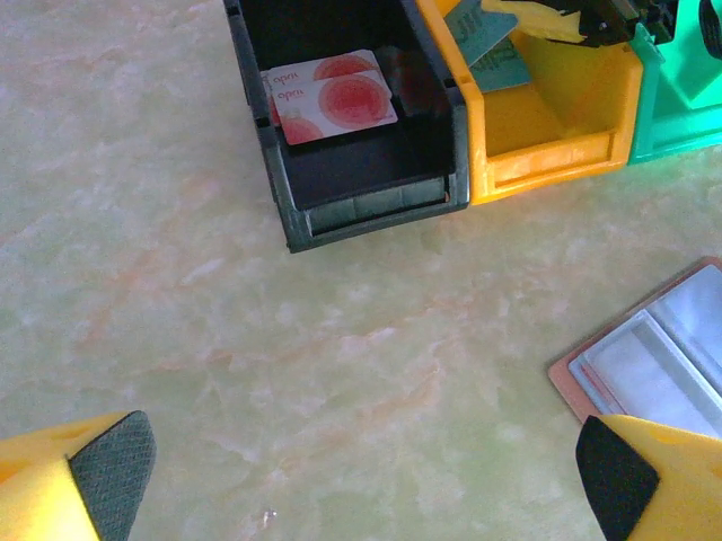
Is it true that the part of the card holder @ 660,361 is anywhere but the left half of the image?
yes
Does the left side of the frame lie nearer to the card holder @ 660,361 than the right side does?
no
